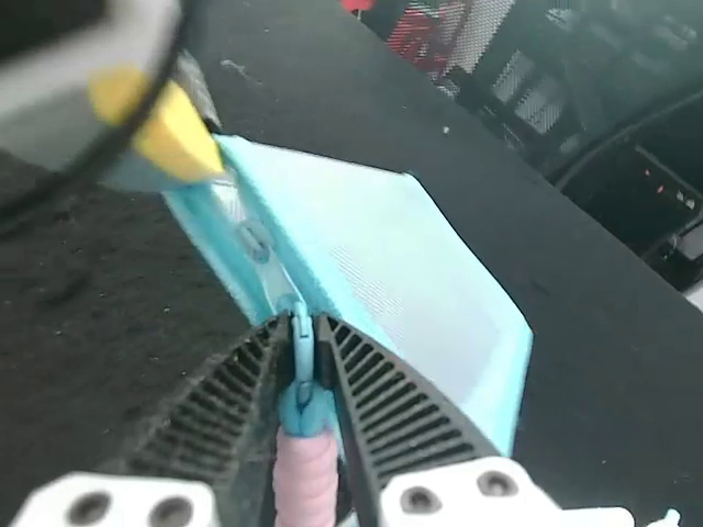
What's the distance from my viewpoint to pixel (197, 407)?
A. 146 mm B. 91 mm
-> B. 91 mm
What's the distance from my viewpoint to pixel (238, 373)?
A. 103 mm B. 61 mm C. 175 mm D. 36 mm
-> A. 103 mm
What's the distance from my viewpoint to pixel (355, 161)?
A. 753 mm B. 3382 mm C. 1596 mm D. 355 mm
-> D. 355 mm
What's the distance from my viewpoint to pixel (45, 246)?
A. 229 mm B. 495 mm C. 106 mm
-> A. 229 mm
